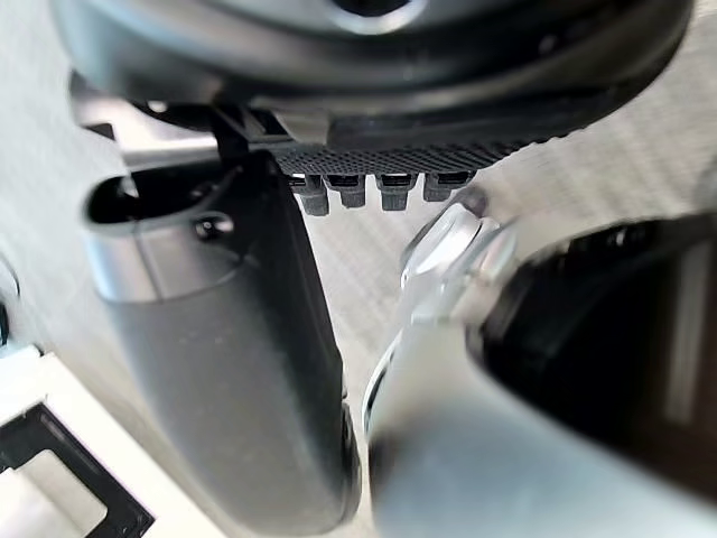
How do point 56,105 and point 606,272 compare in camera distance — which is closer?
point 606,272

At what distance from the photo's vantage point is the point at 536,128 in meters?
0.057

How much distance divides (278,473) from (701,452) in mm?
100

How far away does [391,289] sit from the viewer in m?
0.767

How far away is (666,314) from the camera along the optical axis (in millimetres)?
81

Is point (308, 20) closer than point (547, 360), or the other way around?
point (308, 20)

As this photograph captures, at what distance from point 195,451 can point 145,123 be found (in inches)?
2.13

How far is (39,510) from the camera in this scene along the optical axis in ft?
2.622

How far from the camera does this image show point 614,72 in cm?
4.8

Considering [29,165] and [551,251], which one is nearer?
[551,251]

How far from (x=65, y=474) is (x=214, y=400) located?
1424 millimetres

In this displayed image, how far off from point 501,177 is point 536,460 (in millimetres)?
606

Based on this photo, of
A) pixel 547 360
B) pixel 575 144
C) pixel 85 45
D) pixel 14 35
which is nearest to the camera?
pixel 85 45

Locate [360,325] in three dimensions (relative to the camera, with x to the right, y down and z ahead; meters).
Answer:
(-0.010, 0.125, 0.834)

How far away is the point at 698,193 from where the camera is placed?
0.522m

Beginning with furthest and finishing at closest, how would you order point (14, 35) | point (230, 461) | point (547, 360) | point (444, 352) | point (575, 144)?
1. point (14, 35)
2. point (575, 144)
3. point (444, 352)
4. point (547, 360)
5. point (230, 461)

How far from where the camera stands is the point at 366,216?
719 mm

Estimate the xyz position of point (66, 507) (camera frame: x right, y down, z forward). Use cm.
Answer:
(-79.9, 62.2, 88.4)

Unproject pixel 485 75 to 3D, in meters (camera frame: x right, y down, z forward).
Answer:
(0.016, -0.027, 0.046)

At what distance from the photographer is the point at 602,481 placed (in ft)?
0.213

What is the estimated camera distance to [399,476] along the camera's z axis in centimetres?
8.8

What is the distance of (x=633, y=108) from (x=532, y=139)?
0.631 metres

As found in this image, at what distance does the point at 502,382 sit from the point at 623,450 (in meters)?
0.033
